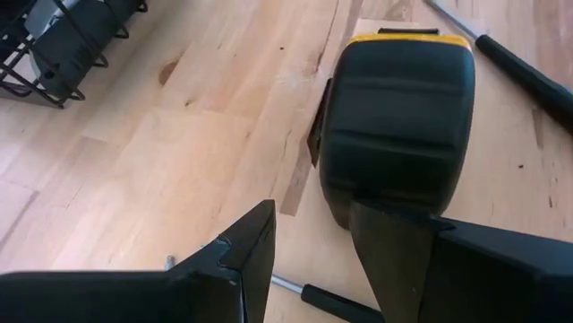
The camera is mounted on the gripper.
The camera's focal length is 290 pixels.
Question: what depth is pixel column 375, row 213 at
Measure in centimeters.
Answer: 8.7 cm

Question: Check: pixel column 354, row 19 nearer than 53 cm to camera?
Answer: yep

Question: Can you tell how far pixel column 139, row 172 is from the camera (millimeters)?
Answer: 191 mm

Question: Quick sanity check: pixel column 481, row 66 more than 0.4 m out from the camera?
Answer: nope

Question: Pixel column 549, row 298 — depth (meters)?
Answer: 0.035 m

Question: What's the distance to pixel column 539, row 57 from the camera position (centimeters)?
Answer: 18.5 cm

